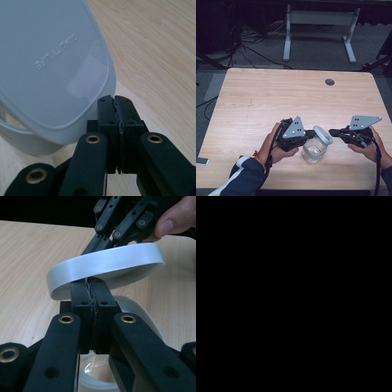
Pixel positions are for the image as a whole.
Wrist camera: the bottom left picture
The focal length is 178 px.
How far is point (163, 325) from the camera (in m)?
0.258
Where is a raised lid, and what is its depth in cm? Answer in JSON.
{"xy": [113, 264], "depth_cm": 10.7}
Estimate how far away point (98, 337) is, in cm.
8.6
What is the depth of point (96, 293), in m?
0.095
